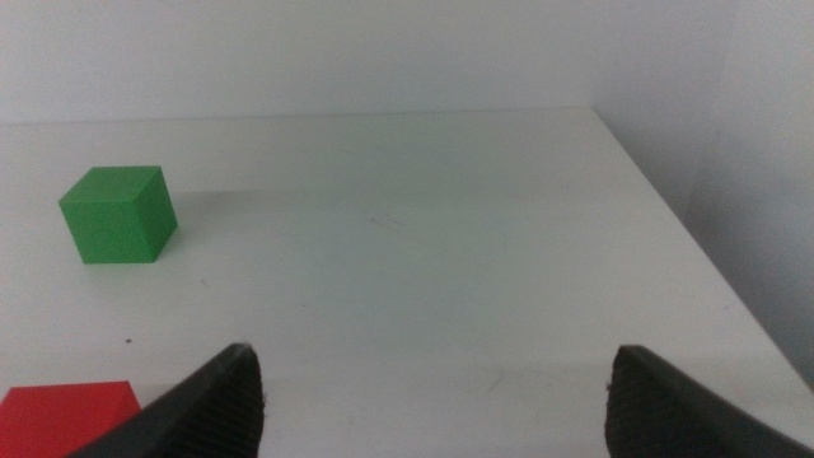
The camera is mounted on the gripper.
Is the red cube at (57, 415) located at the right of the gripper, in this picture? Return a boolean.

false

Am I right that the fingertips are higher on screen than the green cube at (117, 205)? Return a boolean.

false

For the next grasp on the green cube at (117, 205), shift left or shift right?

left

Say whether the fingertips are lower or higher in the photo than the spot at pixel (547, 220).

lower

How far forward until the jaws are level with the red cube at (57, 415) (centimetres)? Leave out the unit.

9.4

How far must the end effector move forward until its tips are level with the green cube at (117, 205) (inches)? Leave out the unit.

10.4

